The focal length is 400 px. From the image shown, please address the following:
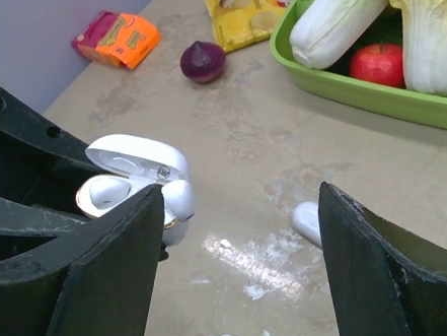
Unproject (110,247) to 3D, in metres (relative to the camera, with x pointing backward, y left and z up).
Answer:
(-0.092, 0.025, -0.018)

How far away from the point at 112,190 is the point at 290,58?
0.443 m

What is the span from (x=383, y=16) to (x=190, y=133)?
1.071ft

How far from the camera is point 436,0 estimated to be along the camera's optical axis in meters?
0.393

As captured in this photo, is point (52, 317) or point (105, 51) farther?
point (105, 51)

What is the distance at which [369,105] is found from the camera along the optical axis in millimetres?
513

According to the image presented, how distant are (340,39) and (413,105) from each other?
11.8 cm

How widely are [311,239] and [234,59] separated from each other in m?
0.360

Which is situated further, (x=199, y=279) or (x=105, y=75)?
(x=105, y=75)

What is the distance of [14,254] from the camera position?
7.87 inches

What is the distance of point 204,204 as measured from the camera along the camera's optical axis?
1.785 feet

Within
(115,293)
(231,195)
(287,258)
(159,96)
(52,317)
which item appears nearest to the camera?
(52,317)

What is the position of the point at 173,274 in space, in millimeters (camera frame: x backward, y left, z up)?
(-504, 61, -131)

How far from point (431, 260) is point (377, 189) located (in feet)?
1.398

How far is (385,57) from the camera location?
47.4 cm

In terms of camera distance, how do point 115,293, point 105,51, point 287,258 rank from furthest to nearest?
point 105,51 > point 287,258 > point 115,293

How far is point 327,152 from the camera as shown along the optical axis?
20.69 inches

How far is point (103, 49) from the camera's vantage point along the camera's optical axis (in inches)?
29.45

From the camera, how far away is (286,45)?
56.9cm

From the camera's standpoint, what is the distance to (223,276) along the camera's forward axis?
48.2 cm

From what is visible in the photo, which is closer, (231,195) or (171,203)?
(171,203)

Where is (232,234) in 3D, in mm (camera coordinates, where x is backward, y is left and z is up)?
(-508, -12, -82)
